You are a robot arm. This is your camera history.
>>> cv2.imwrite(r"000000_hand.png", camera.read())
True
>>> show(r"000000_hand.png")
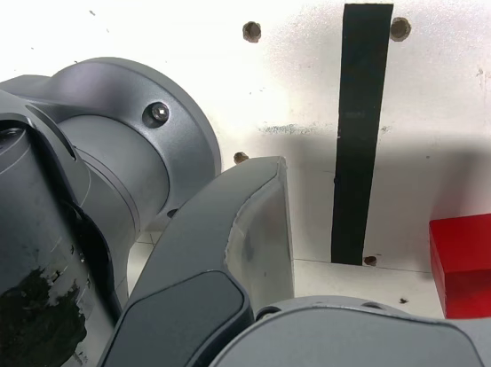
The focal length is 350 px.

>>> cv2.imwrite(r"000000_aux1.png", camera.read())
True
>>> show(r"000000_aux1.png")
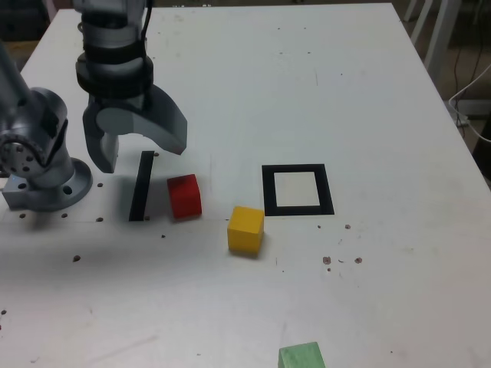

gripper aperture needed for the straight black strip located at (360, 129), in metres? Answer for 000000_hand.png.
~0.020 meters.

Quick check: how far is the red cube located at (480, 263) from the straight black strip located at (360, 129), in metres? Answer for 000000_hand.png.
~0.086 meters.

